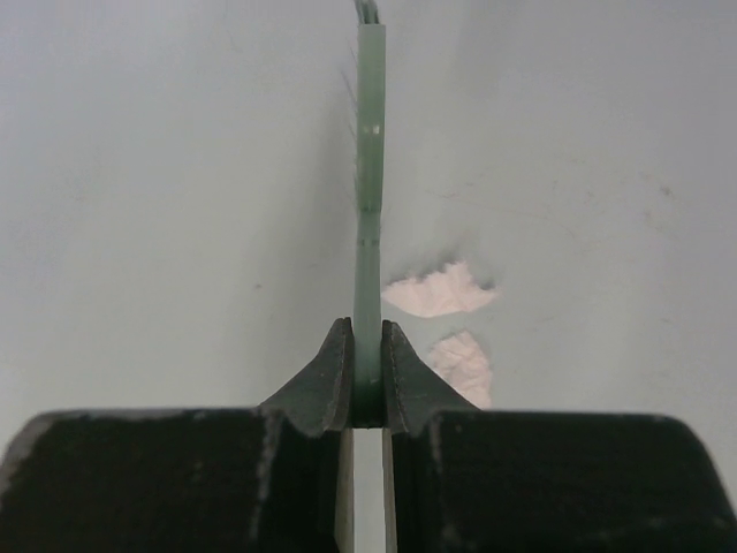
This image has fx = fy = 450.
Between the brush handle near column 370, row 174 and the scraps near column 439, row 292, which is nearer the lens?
the brush handle
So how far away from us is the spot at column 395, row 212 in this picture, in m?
0.446 metres
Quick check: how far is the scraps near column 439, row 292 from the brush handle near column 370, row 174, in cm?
27.2 centimetres
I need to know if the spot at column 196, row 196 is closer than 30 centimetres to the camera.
no
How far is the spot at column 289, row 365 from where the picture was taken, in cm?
42.8 centimetres
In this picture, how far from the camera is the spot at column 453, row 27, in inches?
18.9 inches
